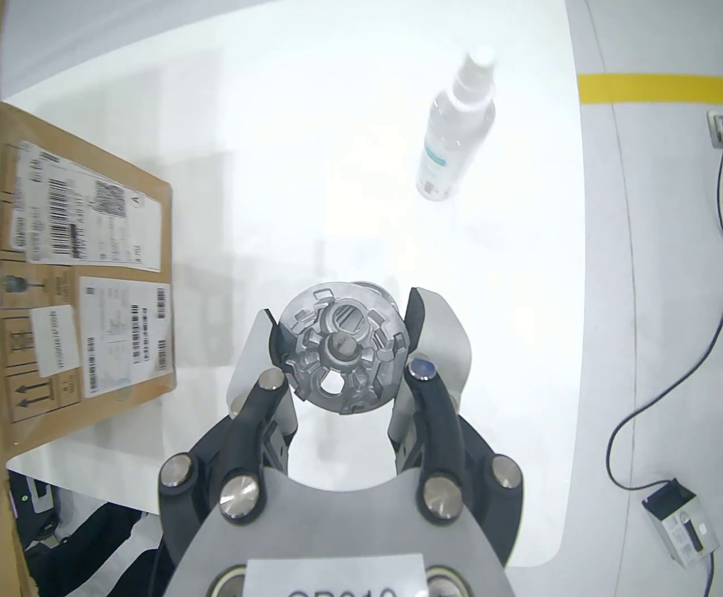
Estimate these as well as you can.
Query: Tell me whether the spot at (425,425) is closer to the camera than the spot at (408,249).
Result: yes
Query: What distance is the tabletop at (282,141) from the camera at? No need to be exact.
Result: 11 inches
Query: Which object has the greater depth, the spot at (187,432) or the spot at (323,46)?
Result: the spot at (187,432)
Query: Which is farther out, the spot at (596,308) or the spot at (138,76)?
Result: the spot at (596,308)
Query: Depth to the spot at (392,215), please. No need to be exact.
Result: 10 inches
